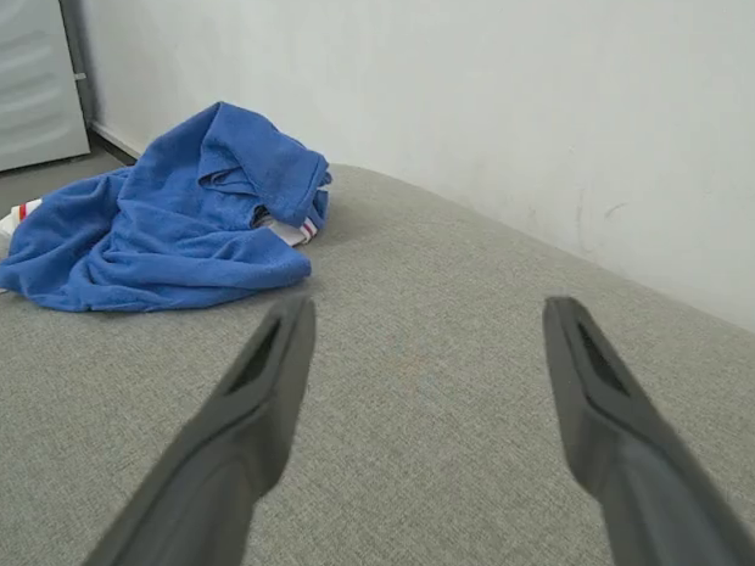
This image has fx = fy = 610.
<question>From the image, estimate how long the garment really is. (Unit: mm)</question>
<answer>223 millimetres</answer>
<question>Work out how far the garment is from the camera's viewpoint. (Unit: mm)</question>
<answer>416 millimetres</answer>
